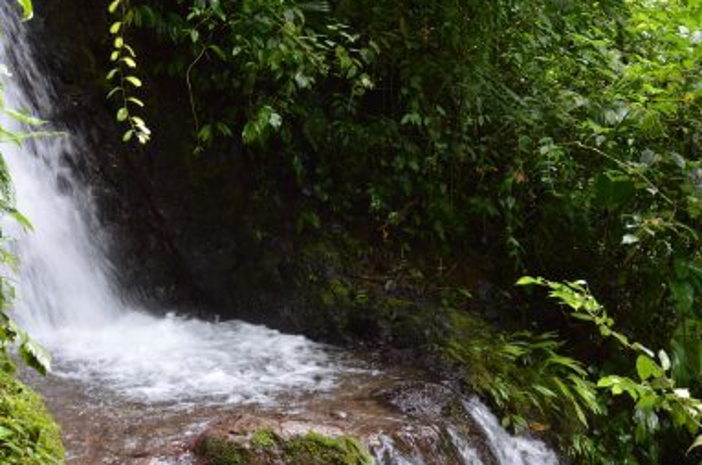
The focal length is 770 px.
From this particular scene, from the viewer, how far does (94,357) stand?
19.9 feet

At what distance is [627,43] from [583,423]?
361cm

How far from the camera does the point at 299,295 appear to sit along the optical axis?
6.98 m

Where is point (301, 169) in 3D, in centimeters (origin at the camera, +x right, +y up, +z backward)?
(-46, 58, -714)

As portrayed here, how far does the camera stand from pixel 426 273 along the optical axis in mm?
7024

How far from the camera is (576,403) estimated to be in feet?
19.8

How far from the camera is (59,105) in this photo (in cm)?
735

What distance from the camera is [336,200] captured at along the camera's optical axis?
7233mm

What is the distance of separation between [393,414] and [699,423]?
2.65 meters

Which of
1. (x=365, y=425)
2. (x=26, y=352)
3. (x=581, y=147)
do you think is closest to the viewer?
(x=26, y=352)

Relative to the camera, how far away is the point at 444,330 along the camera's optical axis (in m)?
6.52

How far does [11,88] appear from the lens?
6972 mm

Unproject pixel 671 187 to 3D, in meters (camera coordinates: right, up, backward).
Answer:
(2.40, 0.33, -5.83)

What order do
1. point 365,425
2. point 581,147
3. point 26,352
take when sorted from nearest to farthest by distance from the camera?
1. point 26,352
2. point 365,425
3. point 581,147

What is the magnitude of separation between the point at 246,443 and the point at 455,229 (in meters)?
3.40

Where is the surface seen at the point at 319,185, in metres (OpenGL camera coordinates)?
(-0.29, 0.44, -7.22)

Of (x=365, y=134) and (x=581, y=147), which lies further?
(x=365, y=134)

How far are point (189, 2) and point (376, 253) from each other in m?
2.88

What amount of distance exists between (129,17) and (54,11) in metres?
1.62

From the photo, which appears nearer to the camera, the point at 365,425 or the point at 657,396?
the point at 657,396

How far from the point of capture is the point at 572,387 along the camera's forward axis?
620 cm

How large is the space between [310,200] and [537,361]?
8.25 ft

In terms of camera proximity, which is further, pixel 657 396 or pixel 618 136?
pixel 618 136
